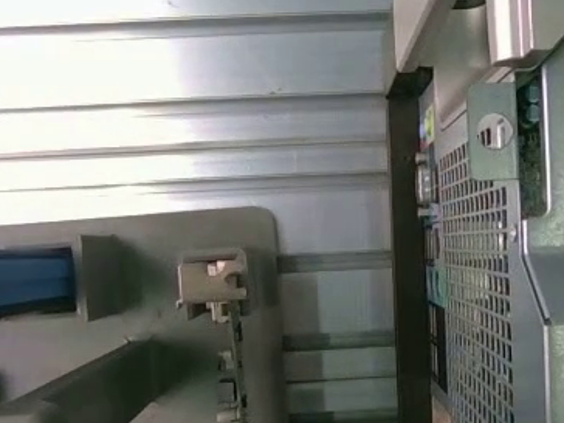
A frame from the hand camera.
If arms enter from the left and right edges of the photo and the nearer arm always does the grasp, should the left arm take the silver bracket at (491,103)? -> no
To move the silver bracket farther from the middle of the picture, which way would it have to go, left or right? -> right
